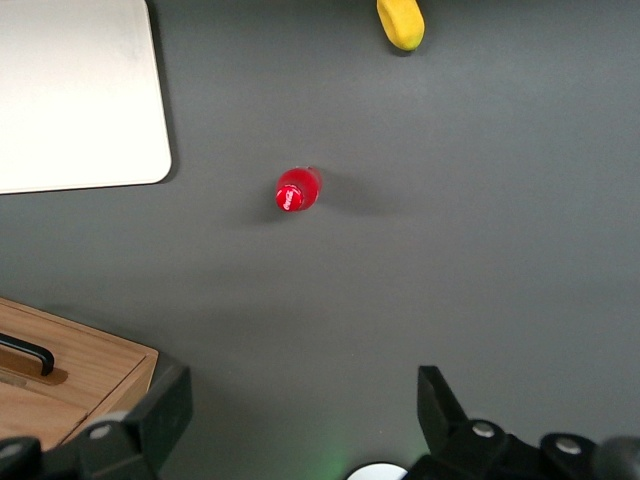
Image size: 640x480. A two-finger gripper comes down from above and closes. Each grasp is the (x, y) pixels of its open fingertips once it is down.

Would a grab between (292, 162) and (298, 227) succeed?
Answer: Yes

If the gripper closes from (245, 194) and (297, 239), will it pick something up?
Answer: No

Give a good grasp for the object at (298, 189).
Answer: [[274, 177], [316, 205]]

